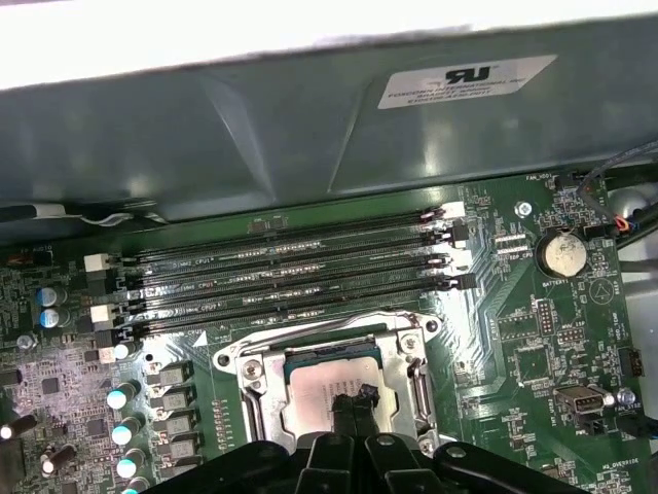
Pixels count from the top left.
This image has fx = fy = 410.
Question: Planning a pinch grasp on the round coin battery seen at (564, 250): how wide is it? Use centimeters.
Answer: About 2.3 cm.

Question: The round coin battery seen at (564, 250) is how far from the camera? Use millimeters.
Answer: The camera is 188 mm from the round coin battery seen at (564, 250).

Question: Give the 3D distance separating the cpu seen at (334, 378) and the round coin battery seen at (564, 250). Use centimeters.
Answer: The distance is about 12.1 cm.

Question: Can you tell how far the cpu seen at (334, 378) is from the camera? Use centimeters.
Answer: The cpu seen at (334, 378) sits about 17.7 cm away.

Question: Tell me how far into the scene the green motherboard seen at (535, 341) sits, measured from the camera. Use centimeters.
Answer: It's about 19.2 cm away.

